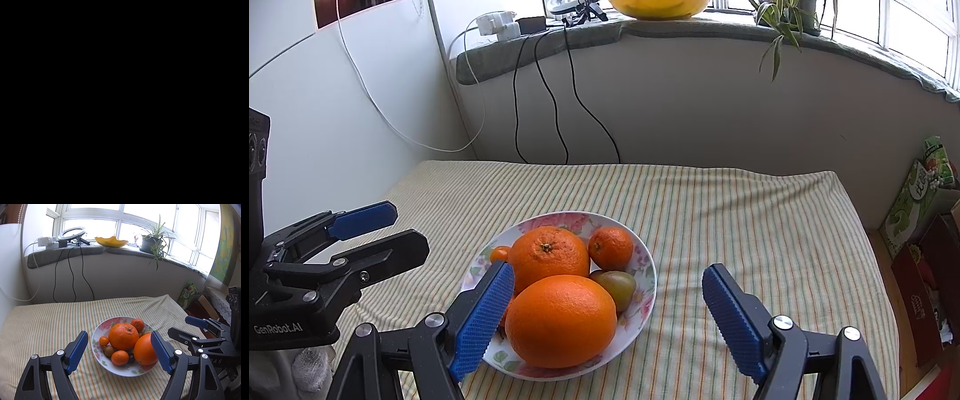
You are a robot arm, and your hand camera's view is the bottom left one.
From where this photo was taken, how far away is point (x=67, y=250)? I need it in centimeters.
38.0 centimeters.

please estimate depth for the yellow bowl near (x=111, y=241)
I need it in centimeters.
42.7 centimeters.

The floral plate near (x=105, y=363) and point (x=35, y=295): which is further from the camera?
Point (x=35, y=295).

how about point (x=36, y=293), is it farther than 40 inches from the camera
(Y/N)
N.

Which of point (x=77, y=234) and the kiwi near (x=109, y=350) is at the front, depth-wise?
The kiwi near (x=109, y=350).

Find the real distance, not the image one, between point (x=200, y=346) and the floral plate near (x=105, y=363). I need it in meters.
0.179 meters.

